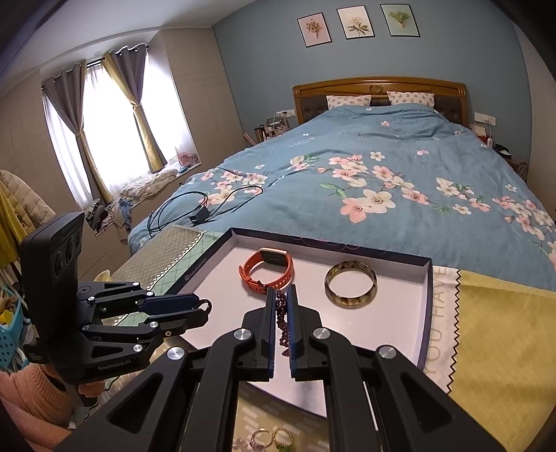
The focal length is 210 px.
estimated width of the orange smartwatch: 66 millimeters.
the floral bed quilt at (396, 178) camera range: 604 millimeters.
the orange smartwatch range from camera: 280 millimeters.
